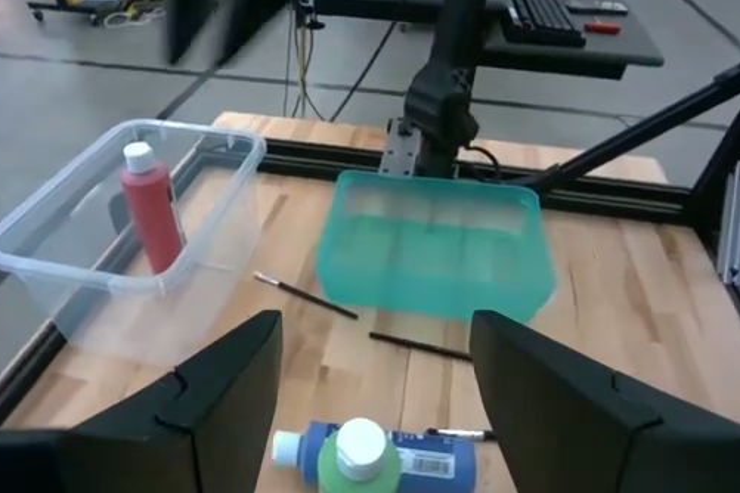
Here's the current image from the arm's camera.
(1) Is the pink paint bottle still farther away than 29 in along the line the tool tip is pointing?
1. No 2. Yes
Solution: 1.
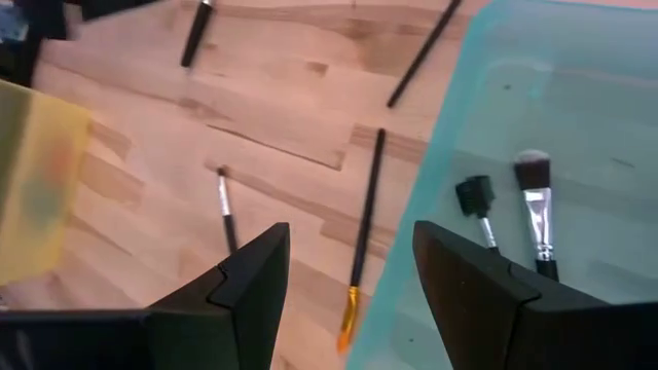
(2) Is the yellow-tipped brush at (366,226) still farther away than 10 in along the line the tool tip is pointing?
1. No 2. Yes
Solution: 1.
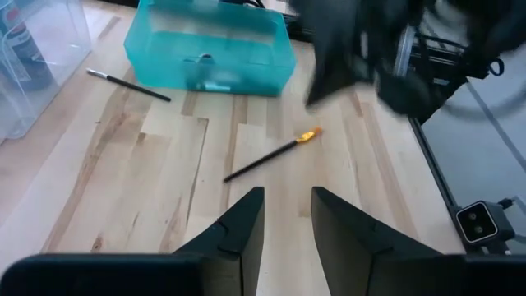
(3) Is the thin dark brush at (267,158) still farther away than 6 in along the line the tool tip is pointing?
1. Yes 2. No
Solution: 1.
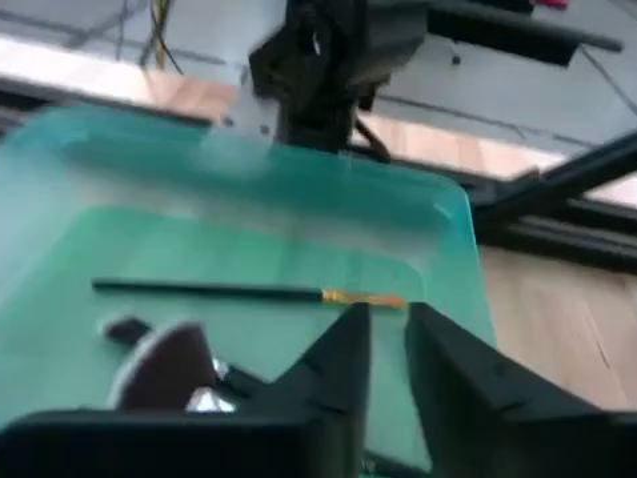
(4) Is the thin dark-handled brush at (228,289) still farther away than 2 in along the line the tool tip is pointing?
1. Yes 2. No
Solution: 1.
